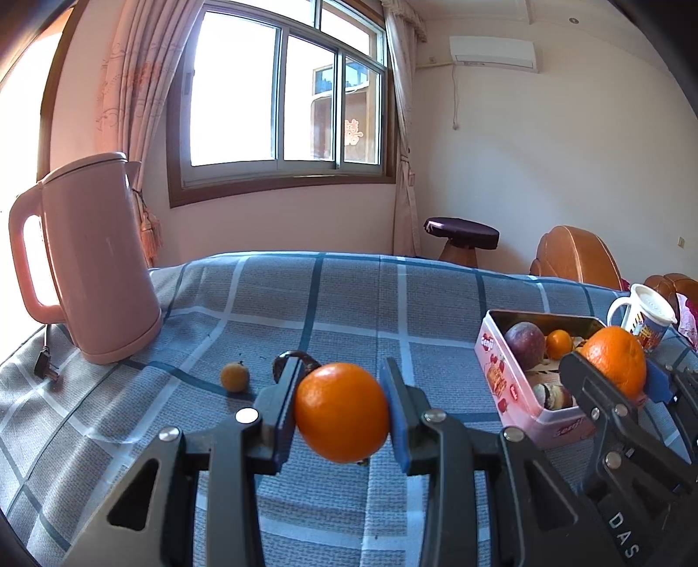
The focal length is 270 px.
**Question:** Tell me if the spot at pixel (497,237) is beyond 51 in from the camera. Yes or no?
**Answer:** yes

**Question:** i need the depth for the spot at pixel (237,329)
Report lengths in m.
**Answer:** 0.290 m

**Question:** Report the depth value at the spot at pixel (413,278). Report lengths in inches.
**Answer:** 12.6 in

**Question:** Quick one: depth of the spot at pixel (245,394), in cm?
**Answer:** 21.0 cm

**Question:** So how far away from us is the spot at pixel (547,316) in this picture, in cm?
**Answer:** 25.0 cm

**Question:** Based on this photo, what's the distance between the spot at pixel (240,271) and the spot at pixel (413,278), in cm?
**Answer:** 22.0 cm

